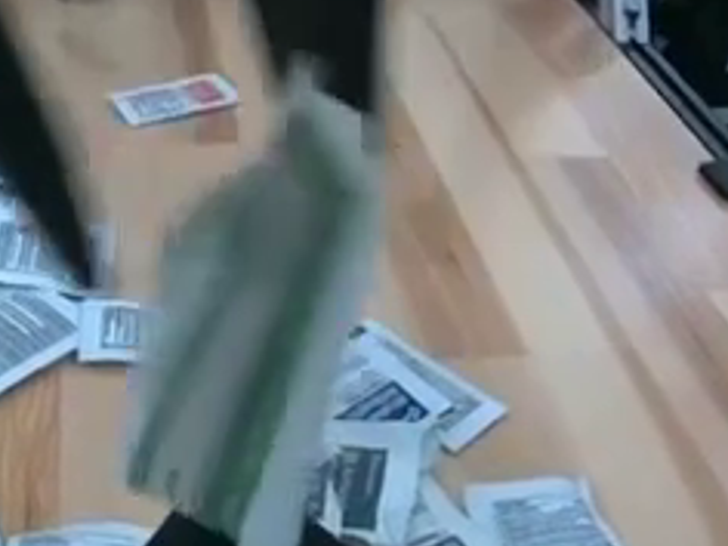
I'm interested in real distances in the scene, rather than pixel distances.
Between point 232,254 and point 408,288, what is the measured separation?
0.316 m

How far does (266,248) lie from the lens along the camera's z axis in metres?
0.099

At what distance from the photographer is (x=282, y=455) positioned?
9.5 cm

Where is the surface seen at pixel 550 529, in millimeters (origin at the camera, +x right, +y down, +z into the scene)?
(57, 81, 328)

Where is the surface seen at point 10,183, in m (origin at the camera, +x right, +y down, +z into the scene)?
(-0.034, -0.009, 0.094)

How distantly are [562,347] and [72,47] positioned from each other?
31.0cm

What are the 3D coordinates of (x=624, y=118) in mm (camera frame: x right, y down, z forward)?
(128, -77, 556)

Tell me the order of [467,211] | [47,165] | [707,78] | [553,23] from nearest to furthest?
[47,165] < [467,211] < [553,23] < [707,78]

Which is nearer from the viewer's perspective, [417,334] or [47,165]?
[47,165]

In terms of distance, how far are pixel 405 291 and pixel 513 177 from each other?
11.0 cm

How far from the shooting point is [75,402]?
0.336 m

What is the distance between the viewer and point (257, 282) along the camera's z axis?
0.099 metres

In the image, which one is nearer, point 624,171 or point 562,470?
point 562,470

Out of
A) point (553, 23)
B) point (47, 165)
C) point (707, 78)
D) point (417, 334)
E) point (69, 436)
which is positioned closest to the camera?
point (47, 165)

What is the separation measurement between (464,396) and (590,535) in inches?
2.65

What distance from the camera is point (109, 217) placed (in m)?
0.422

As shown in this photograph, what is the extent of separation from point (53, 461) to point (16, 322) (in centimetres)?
6.8

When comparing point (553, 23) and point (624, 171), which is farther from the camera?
point (553, 23)

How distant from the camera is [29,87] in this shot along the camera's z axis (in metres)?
0.093

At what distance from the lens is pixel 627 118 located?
557mm

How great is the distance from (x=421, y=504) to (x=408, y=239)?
148mm

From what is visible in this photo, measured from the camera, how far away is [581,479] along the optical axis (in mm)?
350

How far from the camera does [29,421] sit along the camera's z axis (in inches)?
12.80
